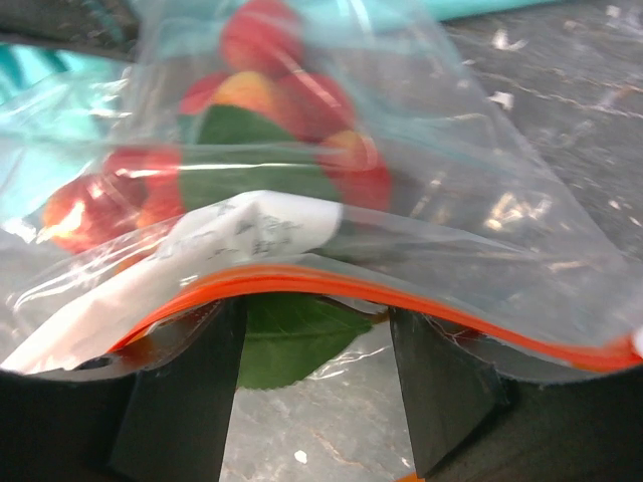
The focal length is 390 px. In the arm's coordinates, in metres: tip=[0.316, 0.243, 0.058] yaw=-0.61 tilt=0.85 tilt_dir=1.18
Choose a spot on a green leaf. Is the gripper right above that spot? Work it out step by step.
Green leaf: pixel (295, 331)
Spot straight below the gripper: (316, 286)
Error right in the picture ≈ -0.014 m
Error up in the picture ≈ -0.023 m
Picture right, in the arm's axes = (cos(yaw), sin(yaw)) = (cos(-0.61), sin(-0.61)) = (0.820, -0.573)
Picture up, in the arm's axes = (-sin(yaw), cos(yaw)) = (0.573, 0.820)
Move = error right × picture right + error up × picture up = -0.014 × (0.820, -0.573) + (-0.023) × (0.573, 0.820) = (-0.025, -0.011) m
New position = tip + move = (0.316, 0.243) + (-0.025, -0.011) = (0.291, 0.232) m
Length of the move = √((-0.025)² + (-0.011)²) = 0.027 m
Lined up (within 0.02 m)? 0.027 ≥ 0.02, so no
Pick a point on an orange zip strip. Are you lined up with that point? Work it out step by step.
Orange zip strip: pixel (264, 278)
Spot straight below the gripper: (316, 286)
Error right in the picture ≈ -0.013 m
Error up in the picture ≈ 0.005 m
Picture right, in the arm's axes = (cos(yaw), sin(yaw)) = (cos(-0.61), sin(-0.61)) = (0.820, -0.573)
Picture up, in the arm's axes = (-sin(yaw), cos(yaw)) = (0.573, 0.820)
Move = error right × picture right + error up × picture up = -0.013 × (0.820, -0.573) + 0.005 × (0.573, 0.820) = (-0.008, 0.012) m
New position = tip + move = (0.316, 0.243) + (-0.008, 0.012) = (0.308, 0.255) m
Length of the move = √((-0.008)² + 0.012²) = 0.014 m
Lined up (within 0.02 m)? 0.014 < 0.02, so yes
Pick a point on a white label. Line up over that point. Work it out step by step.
White label: pixel (257, 225)
Spot straight below the gripper: (316, 286)
Error right in the picture ≈ -0.019 m
Error up in the picture ≈ 0.023 m
Picture right, in the arm's axes = (cos(yaw), sin(yaw)) = (cos(-0.61), sin(-0.61)) = (0.820, -0.573)
Picture up, in the arm's axes = (-sin(yaw), cos(yaw)) = (0.573, 0.820)
Move = error right × picture right + error up × picture up = -0.019 × (0.820, -0.573) + 0.023 × (0.573, 0.820) = (-0.002, 0.030) m
New position = tip + move = (0.316, 0.243) + (-0.002, 0.030) = (0.314, 0.273) m
Length of the move = √((-0.002)² + 0.030²) = 0.030 m
Lined up to begin with (within 0.02 m)? 0.030 ≥ 0.02, so no
